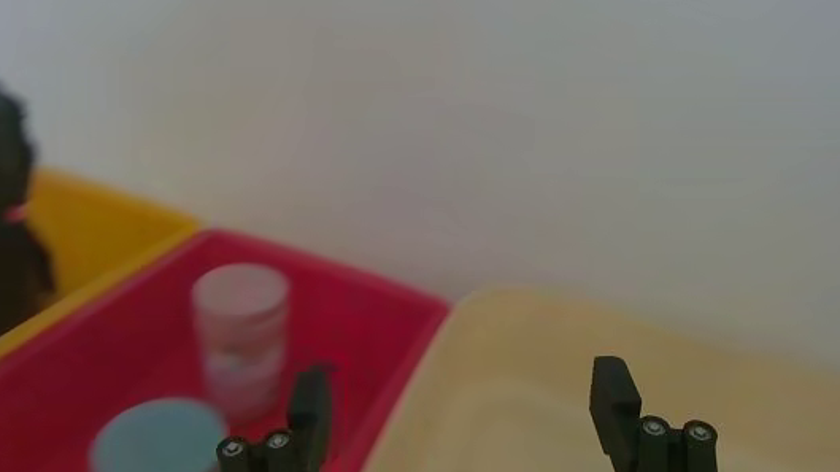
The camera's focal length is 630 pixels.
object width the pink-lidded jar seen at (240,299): 1.8 in
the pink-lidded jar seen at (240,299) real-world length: 3.6 in
